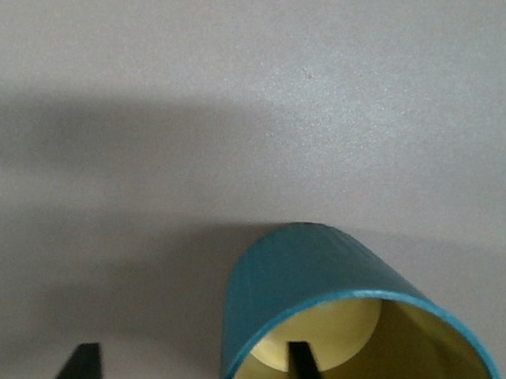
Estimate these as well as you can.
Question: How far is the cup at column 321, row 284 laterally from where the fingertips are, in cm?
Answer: right 3.8 cm

